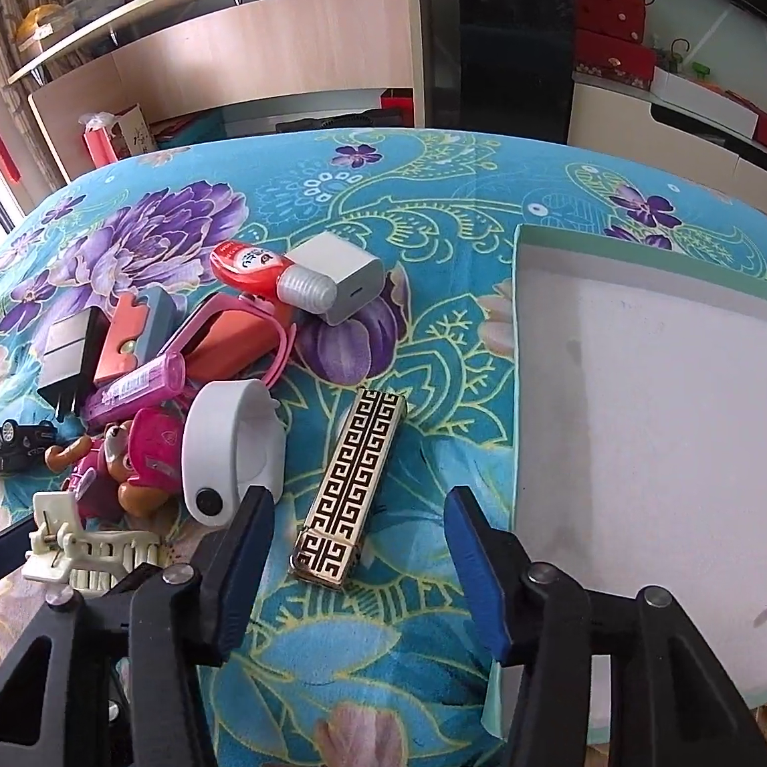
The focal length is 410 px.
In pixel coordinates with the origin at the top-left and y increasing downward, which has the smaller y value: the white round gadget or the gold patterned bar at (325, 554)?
The white round gadget
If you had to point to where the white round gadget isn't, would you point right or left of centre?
Right
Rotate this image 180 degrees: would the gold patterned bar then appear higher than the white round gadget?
Yes
